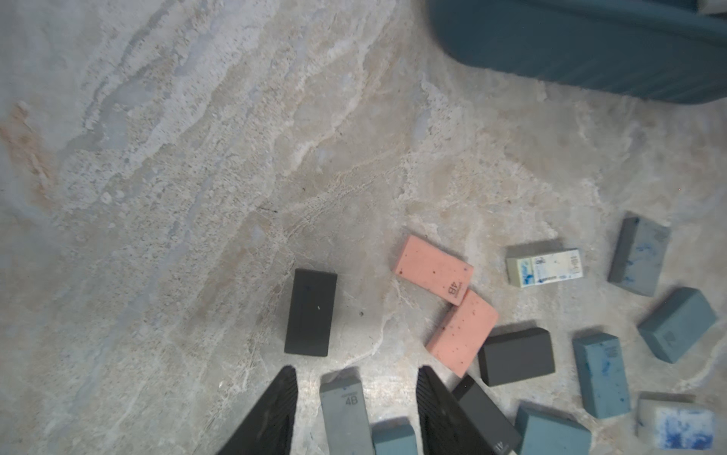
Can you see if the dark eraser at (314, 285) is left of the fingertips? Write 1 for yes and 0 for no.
1
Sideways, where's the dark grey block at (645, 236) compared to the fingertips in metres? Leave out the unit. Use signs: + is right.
0.187
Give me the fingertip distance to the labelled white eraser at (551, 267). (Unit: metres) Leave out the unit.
0.137
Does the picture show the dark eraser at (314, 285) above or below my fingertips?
above
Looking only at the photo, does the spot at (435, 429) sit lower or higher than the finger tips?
lower
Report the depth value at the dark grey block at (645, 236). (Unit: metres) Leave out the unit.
0.166
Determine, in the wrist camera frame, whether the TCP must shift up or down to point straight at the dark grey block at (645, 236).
up
